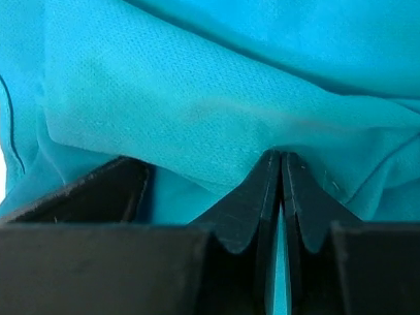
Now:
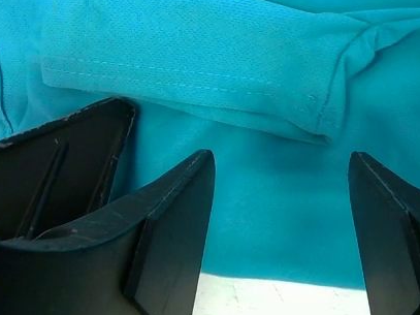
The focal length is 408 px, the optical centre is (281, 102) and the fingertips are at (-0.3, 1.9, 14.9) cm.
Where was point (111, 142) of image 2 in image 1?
[124, 210]
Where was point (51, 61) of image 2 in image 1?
[53, 117]
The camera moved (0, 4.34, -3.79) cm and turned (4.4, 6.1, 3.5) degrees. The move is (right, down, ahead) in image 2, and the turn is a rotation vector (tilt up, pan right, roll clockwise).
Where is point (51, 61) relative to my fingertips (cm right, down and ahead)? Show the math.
Match in image 1: (53, 117)
Lens distortion: small
Corrected for the turn = (53, 117) rotated by (-4.4, -6.1, -3.5) degrees = (-7, 167)
Disparity in y = 167 - 61 = 106 px
Pixels from centre = 167 - 102 = 65 px
Depth = (focal length · move down - pixels from centre · move ahead) / disparity = (408 · 4.34 - 65 · (-3.79)) / 106 = (1770.72 - (-246.35)) / 106 = 2017.07 / 106 = 19.0 cm
Right of the camera ≈ -10.8 cm
Down from the camera ≈ -2.0 cm
Offset = (right, down, depth) - fingertips = (-10.8, -2.0, 19.0) - (-0.3, 1.9, 14.9) = (-10.5, -3.9, 4.1) cm
Is that point where the fingertips would close? no
